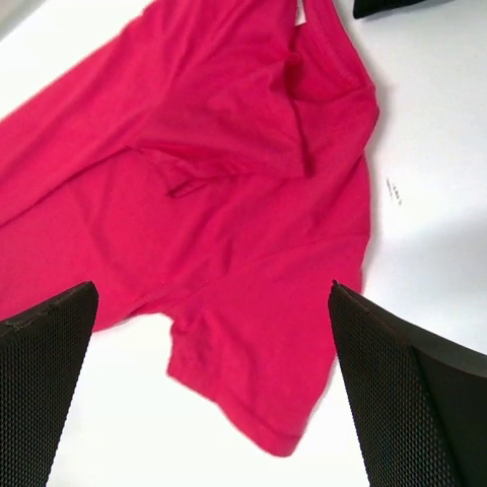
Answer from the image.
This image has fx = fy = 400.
Q: Which side would I find the loose sleeve at <244, 391> on relative to my fingers, left or right?
A: right
Q: How far does the hand have to reach forward to get level with the loose sleeve at <244, 391> (millimeters)? Number only.
A: 43
